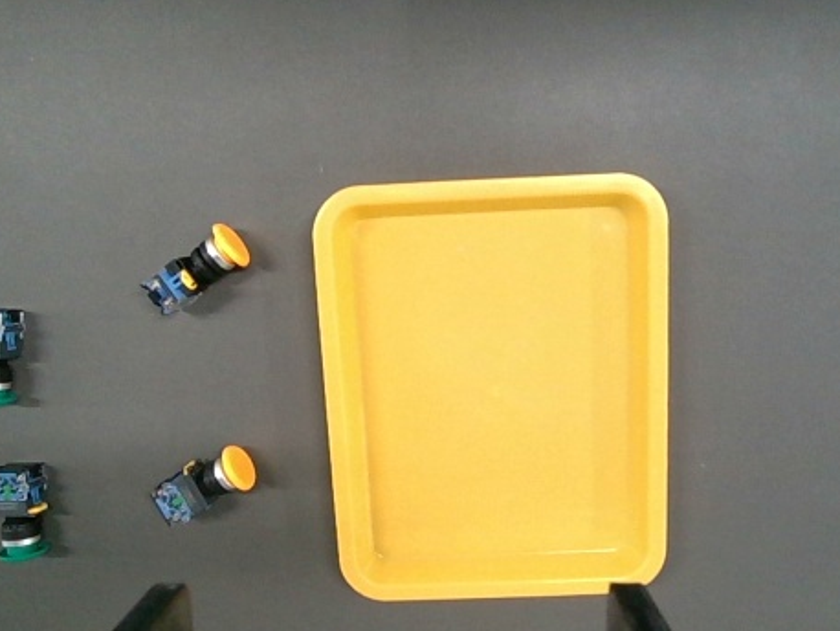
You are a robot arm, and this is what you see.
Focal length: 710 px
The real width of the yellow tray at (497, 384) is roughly 27.0 centimetres.
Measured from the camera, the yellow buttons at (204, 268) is 54.5 centimetres away.
